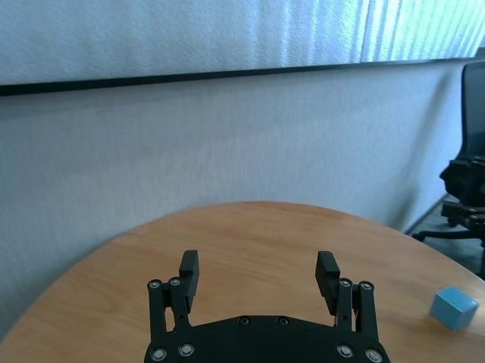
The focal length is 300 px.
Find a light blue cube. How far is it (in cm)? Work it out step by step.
Pixel: (455, 307)
Edges: (443, 324), (463, 291)
Size in pixels = √((463 − 443)² + (324 − 291)²) = 39 px
Real size ≈ 4.4 cm
Distance from the camera = focal length × real size / size in pixels = 300 × 4.4 / 39 = 33.8 cm
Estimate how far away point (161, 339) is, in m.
0.100
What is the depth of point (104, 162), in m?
0.448
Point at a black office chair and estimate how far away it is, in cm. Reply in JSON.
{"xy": [466, 190], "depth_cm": 137.6}
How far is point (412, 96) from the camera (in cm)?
117.6
